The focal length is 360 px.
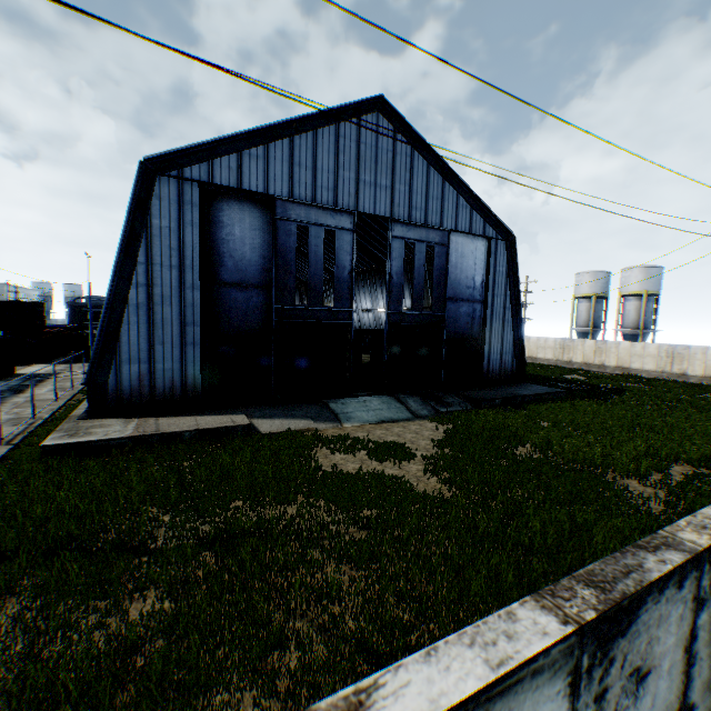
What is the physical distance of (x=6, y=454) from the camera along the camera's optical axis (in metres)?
12.4

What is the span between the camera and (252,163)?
56.7 ft

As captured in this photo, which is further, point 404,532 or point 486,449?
point 486,449

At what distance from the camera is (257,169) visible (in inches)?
686

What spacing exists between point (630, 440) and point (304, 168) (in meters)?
20.1

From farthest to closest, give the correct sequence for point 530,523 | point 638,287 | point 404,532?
point 638,287, point 530,523, point 404,532

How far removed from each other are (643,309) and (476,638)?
53603mm

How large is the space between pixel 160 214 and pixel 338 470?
13.4m

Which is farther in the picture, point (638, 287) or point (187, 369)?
point (638, 287)

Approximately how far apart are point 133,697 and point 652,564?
6.17 metres

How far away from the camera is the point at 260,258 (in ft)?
60.3

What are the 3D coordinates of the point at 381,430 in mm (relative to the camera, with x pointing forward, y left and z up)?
(16844, -1237, -3553)

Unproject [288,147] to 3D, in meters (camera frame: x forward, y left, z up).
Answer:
(18.00, 3.40, 10.55)

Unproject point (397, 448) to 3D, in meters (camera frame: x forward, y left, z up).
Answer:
(14.18, -1.66, -3.70)

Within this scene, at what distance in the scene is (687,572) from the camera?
2051 mm

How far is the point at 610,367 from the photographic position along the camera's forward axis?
4019 cm

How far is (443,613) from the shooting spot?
6.29 m

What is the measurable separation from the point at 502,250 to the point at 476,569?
23592mm

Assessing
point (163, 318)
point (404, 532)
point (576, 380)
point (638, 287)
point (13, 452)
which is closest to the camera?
point (404, 532)

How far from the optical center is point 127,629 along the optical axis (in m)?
5.64

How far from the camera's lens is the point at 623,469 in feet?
39.8

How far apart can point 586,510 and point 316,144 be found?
1952cm

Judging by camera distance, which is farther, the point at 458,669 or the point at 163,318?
the point at 163,318
